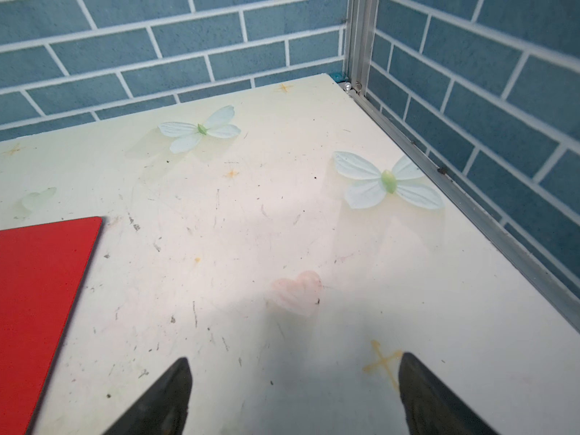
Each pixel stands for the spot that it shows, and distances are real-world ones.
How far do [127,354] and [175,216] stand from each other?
11.2 cm

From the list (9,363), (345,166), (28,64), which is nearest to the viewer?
(9,363)

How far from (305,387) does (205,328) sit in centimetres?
7.4

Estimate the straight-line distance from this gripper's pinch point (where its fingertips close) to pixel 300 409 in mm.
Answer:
60

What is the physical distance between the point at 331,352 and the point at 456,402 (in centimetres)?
8.8

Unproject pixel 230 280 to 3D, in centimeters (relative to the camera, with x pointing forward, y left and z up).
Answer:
(18.3, 4.5, -4.5)

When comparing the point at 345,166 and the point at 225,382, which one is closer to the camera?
the point at 225,382

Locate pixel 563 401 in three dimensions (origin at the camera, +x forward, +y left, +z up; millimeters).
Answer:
(124, -144, -91)

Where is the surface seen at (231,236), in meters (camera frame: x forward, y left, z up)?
(0.210, 0.051, -0.016)

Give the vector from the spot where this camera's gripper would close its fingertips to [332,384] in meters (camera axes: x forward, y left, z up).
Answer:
(0.044, -0.025, -0.036)

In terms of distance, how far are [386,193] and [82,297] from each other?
10.43 inches

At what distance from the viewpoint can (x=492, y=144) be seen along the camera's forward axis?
25.0cm

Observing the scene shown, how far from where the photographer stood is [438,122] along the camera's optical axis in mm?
312

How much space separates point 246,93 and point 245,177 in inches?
7.56

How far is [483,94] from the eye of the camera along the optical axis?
0.824 feet

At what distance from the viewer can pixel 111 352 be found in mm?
157

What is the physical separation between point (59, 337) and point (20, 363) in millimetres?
23

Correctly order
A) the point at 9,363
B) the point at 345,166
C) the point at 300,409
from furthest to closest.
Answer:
1. the point at 345,166
2. the point at 9,363
3. the point at 300,409

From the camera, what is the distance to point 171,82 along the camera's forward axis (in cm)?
37.8

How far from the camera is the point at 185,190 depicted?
0.829ft

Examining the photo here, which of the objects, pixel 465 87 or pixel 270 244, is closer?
pixel 270 244

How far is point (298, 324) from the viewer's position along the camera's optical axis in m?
0.159

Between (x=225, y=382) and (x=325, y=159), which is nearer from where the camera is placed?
(x=225, y=382)

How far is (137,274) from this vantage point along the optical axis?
193 millimetres

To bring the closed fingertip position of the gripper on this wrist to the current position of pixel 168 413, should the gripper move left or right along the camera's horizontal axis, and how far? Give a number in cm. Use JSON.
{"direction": "left", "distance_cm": 3.8}

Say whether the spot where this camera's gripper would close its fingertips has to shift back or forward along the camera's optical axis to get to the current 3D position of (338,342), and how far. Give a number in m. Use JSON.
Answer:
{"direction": "forward", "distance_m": 0.058}

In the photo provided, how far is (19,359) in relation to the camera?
0.519 ft
